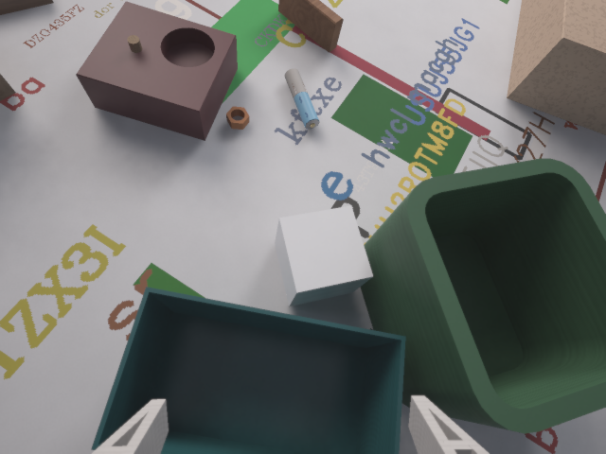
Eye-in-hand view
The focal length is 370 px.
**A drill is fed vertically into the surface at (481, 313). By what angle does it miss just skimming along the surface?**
90 deg

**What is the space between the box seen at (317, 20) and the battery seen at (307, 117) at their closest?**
3.5 cm

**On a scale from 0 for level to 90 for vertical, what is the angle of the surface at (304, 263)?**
0 deg

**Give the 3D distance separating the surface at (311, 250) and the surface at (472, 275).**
10.9 cm

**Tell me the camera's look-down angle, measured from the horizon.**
67 deg

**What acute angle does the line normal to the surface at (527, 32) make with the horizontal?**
0 deg

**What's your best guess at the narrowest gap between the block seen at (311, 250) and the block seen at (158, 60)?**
8.1 cm

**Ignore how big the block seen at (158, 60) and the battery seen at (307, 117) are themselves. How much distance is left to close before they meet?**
3.4 cm

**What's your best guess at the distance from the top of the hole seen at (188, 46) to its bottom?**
1.1 cm

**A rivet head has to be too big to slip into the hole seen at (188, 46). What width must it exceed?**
3.2 cm

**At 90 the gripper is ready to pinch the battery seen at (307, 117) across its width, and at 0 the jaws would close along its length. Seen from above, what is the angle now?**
72 deg

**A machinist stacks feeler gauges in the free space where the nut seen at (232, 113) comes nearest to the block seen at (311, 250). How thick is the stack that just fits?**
8.1 cm

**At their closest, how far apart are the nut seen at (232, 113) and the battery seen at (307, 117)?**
3.3 cm

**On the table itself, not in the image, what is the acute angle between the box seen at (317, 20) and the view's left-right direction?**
44 deg

